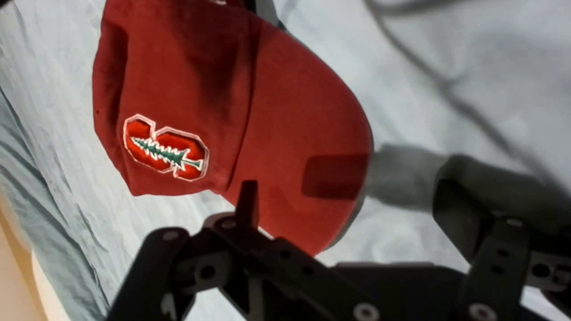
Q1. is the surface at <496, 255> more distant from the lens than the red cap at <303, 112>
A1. No.

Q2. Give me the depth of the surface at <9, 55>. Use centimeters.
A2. 94.0 cm.

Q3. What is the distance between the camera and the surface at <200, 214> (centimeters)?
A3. That's 35.5 cm.

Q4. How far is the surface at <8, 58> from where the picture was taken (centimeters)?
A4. 96.2 cm.

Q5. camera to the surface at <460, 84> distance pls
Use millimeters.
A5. Roughly 135 mm from the viewpoint.

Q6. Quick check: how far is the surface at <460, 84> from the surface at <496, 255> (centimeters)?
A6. Just about 7.3 cm.

